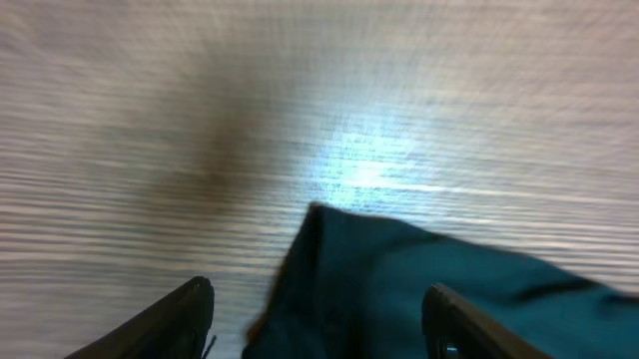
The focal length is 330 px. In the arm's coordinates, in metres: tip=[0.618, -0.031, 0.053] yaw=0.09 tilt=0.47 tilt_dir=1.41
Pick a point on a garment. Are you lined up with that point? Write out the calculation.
Garment: at (364, 263)
Going straight down, the gripper lands at: (304, 254)
Offset right in the image ≈ 0.029 m
Offset up in the image ≈ -0.005 m
Image right, in the arm's axes = (cos(yaw), sin(yaw)) = (cos(0.09), sin(0.09)) = (0.996, 0.090)
Image up, in the arm's axes = (-sin(yaw), cos(yaw)) = (-0.090, 0.996)
Move = offset right · image right + offset up · image up = 0.029 · (0.996, 0.090) + (-0.005) · (-0.090, 0.996) = (0.029, -0.002) m
New position = tip + move = (0.618, -0.031) + (0.029, -0.002) = (0.647, -0.033) m
Length of the move = √(0.029² + (-0.002)²) = 0.029 m
Lined up (within 0.02 m)? 0.029 ≥ 0.02, so no
